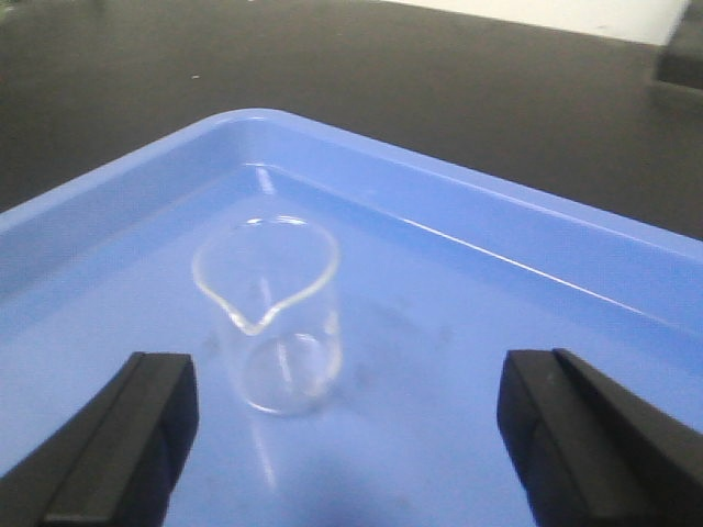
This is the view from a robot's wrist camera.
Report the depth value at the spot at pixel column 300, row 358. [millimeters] 223 mm
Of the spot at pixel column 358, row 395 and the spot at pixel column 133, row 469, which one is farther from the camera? the spot at pixel column 358, row 395
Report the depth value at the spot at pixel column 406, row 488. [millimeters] 181 mm
